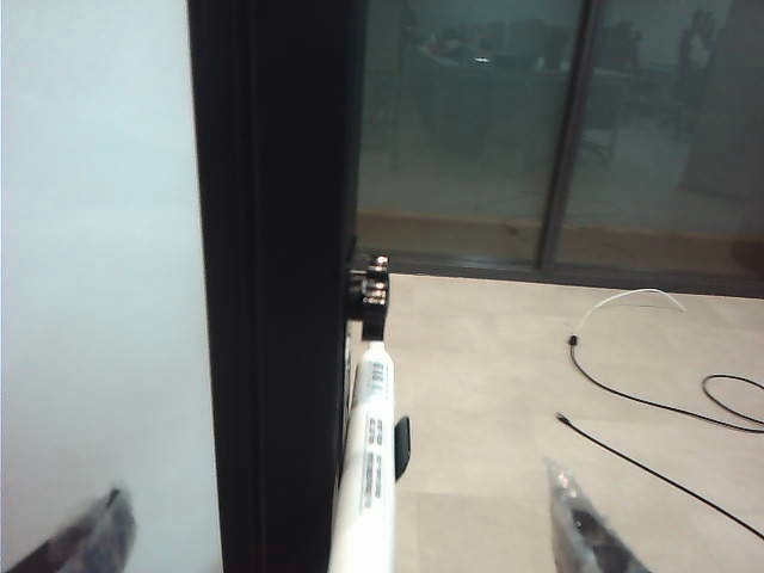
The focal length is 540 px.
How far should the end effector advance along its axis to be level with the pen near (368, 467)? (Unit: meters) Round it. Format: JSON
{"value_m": 0.04}
